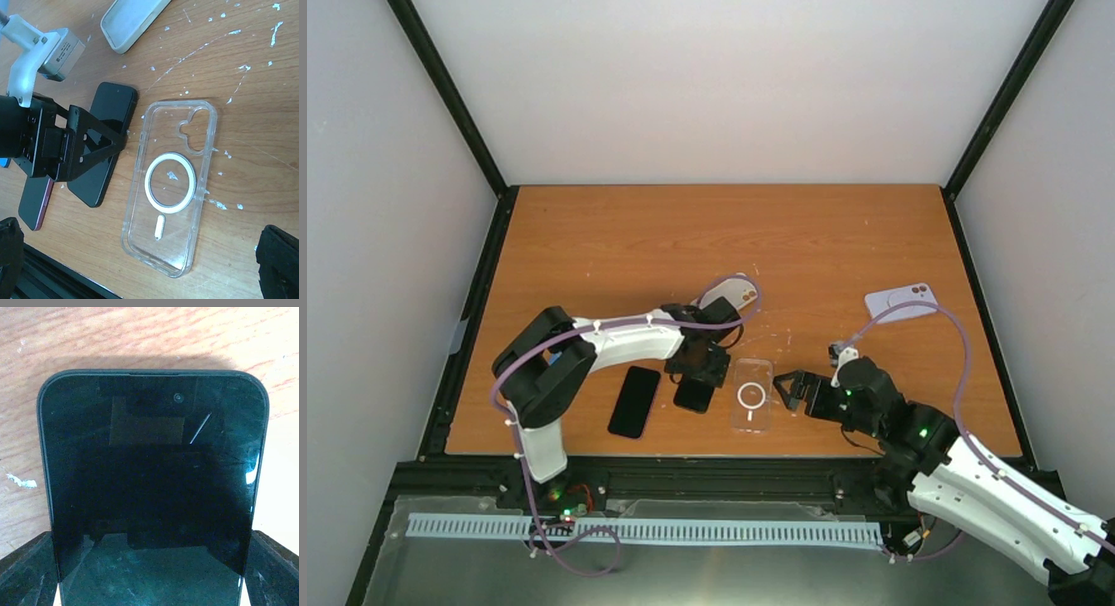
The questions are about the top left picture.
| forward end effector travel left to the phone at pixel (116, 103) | 21 centimeters |
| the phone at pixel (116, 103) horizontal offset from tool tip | 3 centimeters left |
